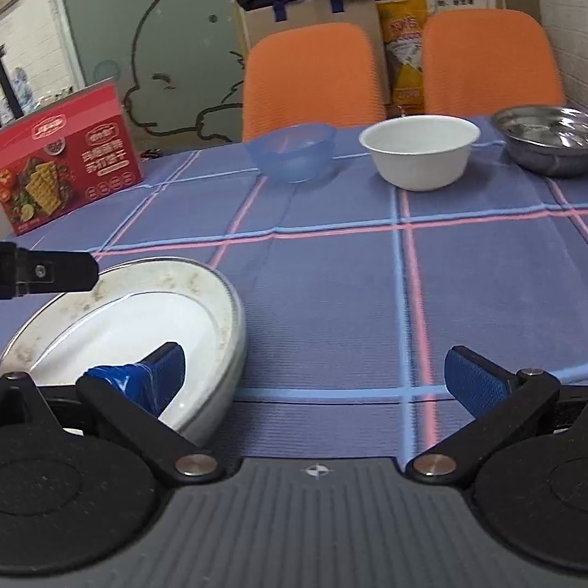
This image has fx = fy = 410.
> If the robot was trying to centre the red cardboard cracker box near 70,153, did its aim overshoot to the left?
[a] yes
[b] no
[b] no
> Placing ten identical items end to end, which would make the longer row: ten of the translucent blue bowl near 294,153 or the red cardboard cracker box near 70,153?
[a] the translucent blue bowl
[b] the red cardboard cracker box
[b] the red cardboard cracker box
> Which item needs only a narrow doorway for the arm to carry it through, the red cardboard cracker box near 70,153 or the translucent blue bowl near 294,153?
[a] the translucent blue bowl
[b] the red cardboard cracker box
[a] the translucent blue bowl
